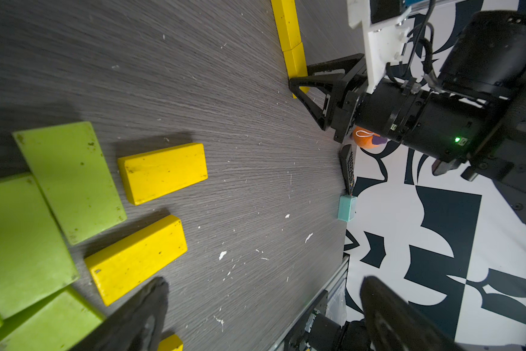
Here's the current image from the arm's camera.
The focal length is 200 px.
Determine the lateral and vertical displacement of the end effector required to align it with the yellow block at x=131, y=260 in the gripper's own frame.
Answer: Left by 88 mm and down by 23 mm
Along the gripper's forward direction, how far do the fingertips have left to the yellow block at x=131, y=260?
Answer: Approx. 37 mm
